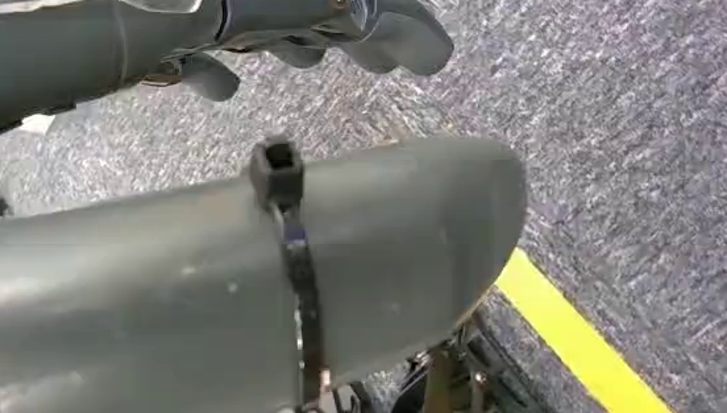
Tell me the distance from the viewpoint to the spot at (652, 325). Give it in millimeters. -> 520 millimeters
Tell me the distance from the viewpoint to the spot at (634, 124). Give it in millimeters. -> 536 millimeters
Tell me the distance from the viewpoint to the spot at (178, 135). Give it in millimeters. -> 884 millimeters
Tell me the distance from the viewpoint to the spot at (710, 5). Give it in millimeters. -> 509 millimeters
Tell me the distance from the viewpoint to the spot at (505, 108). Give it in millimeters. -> 603 millimeters
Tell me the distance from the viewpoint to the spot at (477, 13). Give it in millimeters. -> 625 millimeters
